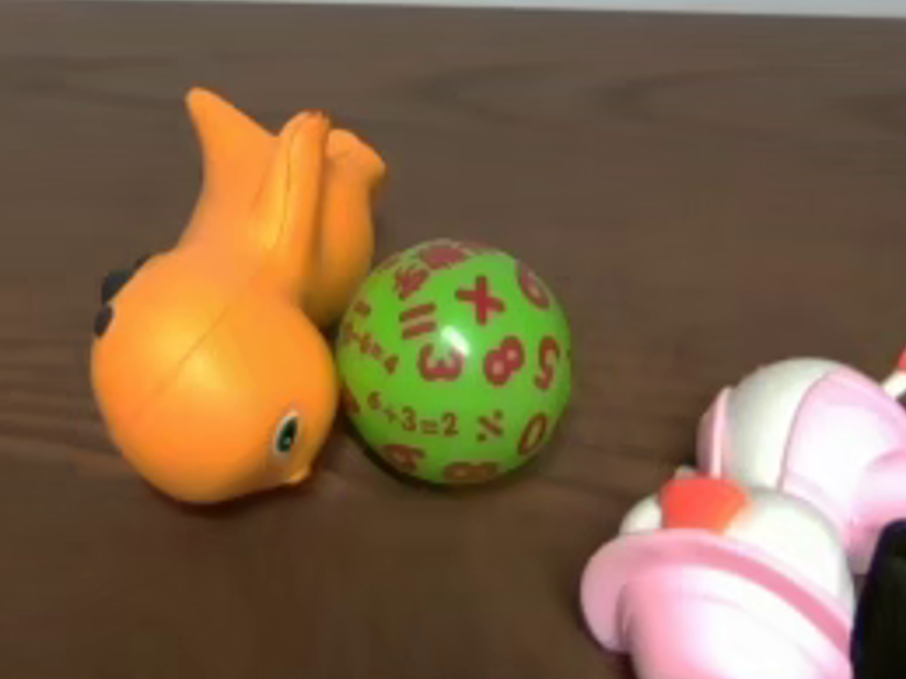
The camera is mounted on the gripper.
I'm curious how wide the green ball is. Measure in m. Roughly is fine. Leave out the unit.
Answer: 0.06
Camera distance of the green ball, in m? Roughly is fine. Leave out the unit.
Answer: 0.29
What's the distance to the orange toy from the camera position, in m? Roughly is fine. Leave out the unit.
Answer: 0.29
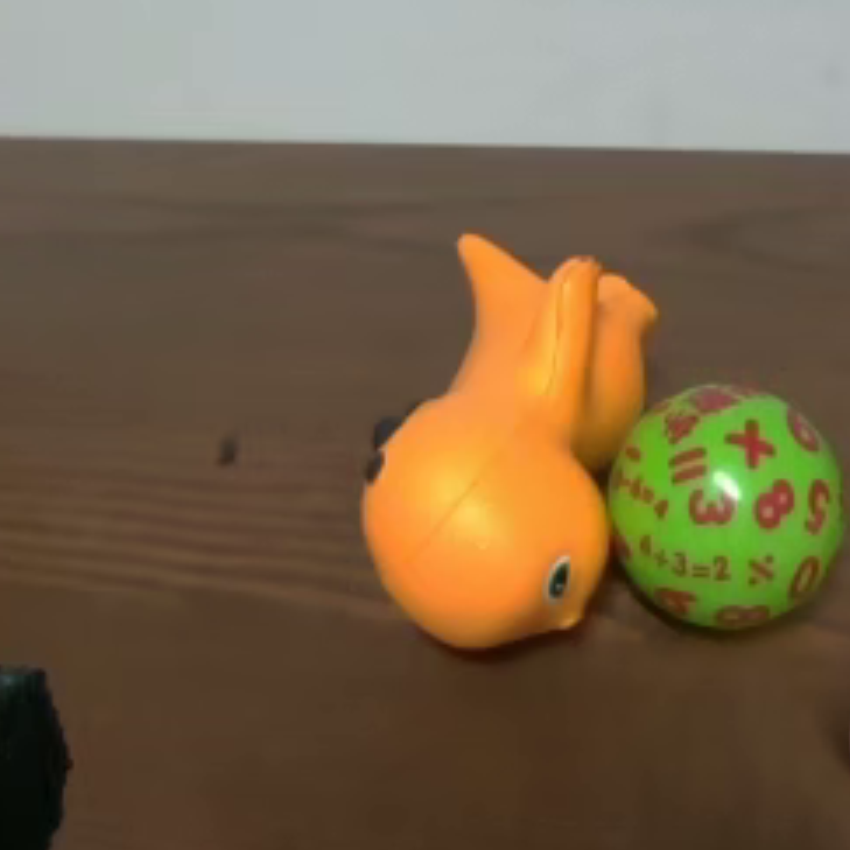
Camera distance of the green ball, in m? Roughly is fine. Leave out the unit.
Answer: 0.30
What's the distance to the orange toy from the camera position, in m? Roughly is fine. Leave out the unit.
Answer: 0.29
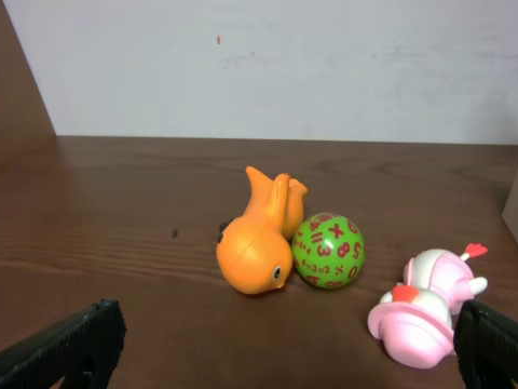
Camera distance of the pink-and-white toy seen at 408,322, in m? Roughly is fine. Leave out the unit.
Answer: 0.24
What's the distance to the orange toy seen at 253,250 from the camera position, in m? Roughly is fine. Leave out the unit.
Answer: 0.29
